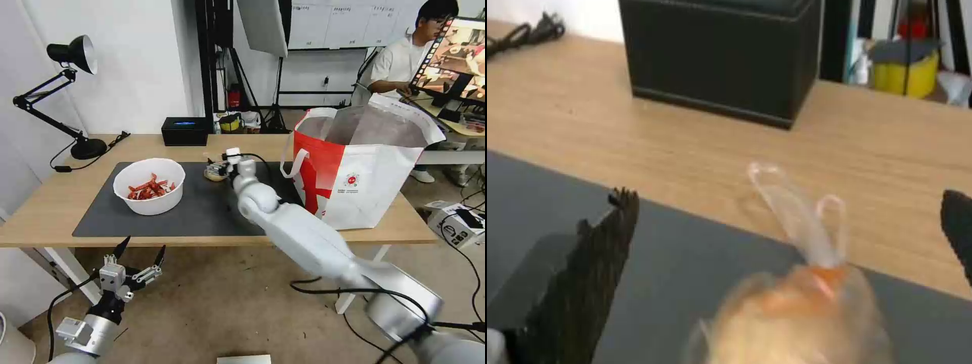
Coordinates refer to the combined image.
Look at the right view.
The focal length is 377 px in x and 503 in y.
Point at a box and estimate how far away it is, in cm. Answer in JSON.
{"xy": [721, 39], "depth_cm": 37.0}
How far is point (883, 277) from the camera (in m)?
0.245
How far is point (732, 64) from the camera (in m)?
0.377
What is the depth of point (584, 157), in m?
0.332
